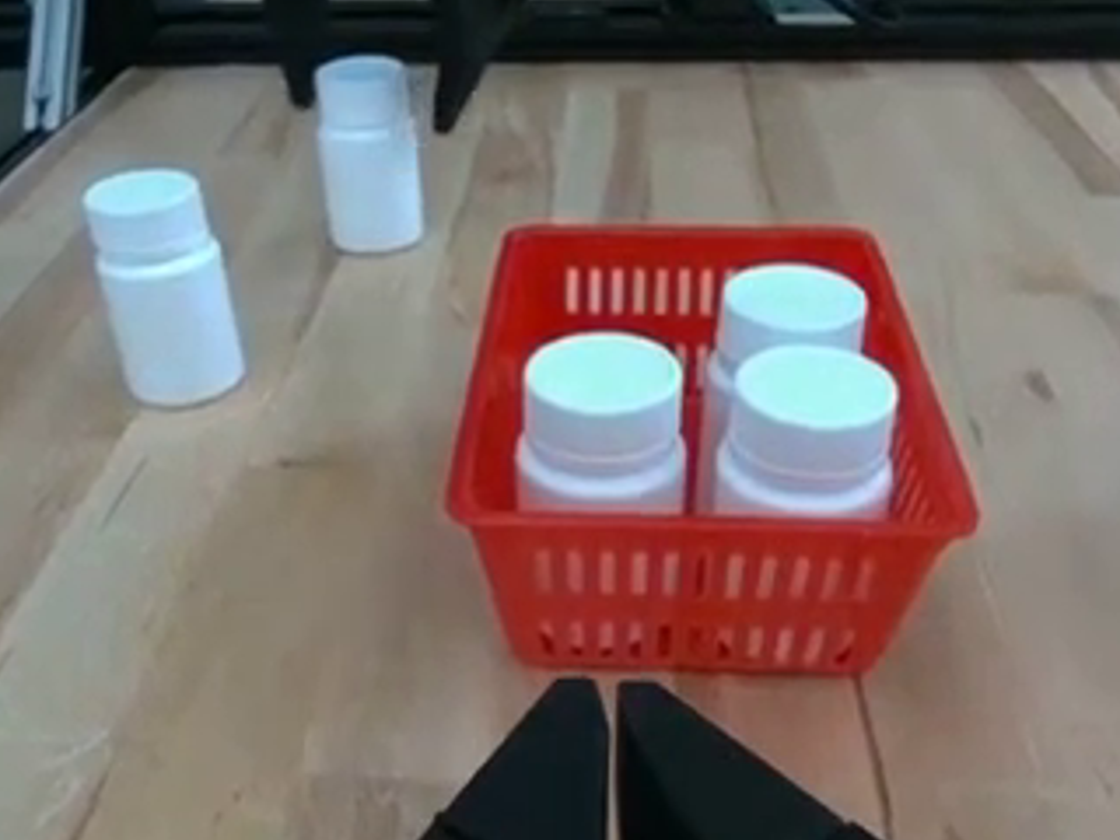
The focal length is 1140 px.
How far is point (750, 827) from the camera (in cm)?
7.4
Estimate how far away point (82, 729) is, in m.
0.274
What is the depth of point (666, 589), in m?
0.257
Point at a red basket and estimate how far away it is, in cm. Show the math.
Location: (624, 589)
Endpoints: (456, 451), (957, 451)
Size in the image = 957 − 456 = 501 px
Actual size ≈ 11.1 cm
Depth = focal length × actual size ÷ size in the image = 1140 × 11.1 ÷ 501 = 25.3 cm
